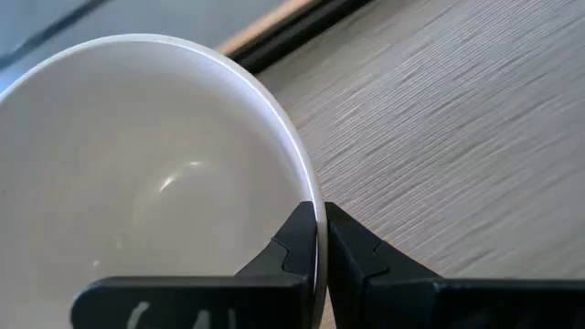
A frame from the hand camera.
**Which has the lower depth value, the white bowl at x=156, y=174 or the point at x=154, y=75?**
The point at x=154, y=75

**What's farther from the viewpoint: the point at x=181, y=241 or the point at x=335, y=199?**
The point at x=335, y=199

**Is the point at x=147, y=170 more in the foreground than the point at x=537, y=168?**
Yep

